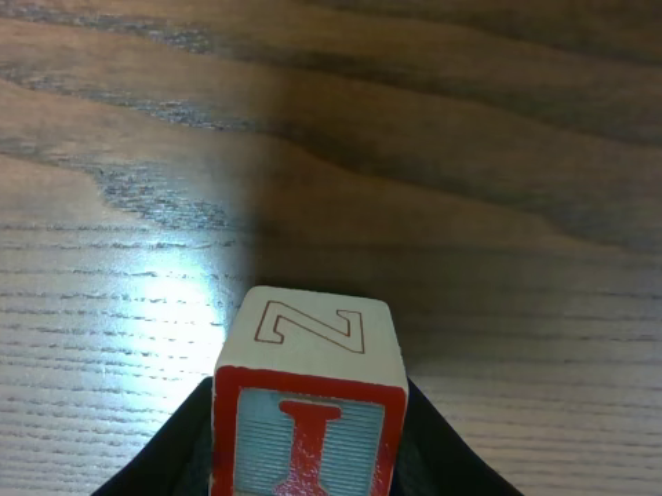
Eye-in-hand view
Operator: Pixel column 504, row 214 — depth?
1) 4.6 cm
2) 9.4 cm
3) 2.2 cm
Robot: 2)
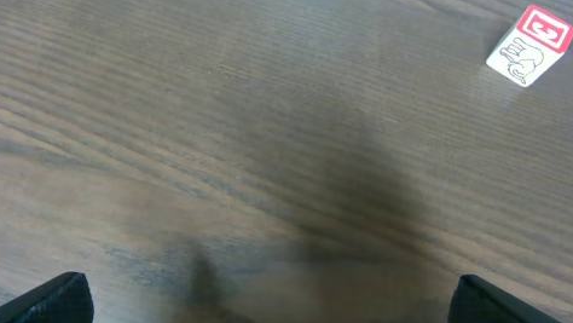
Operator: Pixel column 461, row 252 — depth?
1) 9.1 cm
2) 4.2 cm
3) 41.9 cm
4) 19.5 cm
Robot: 4)
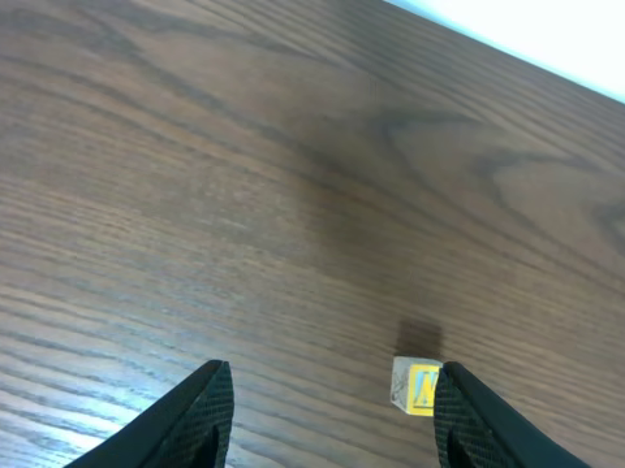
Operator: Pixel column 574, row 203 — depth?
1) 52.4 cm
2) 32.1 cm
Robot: 2)
